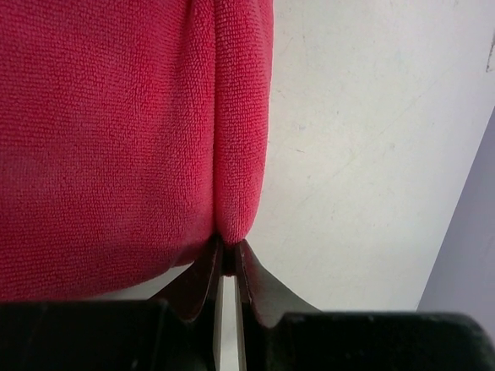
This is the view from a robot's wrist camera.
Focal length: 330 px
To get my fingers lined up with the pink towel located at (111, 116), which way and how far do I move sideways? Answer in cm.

Left by 3.7 centimetres

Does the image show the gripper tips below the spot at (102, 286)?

No

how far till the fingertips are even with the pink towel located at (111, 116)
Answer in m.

0.008 metres

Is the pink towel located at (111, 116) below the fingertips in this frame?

No

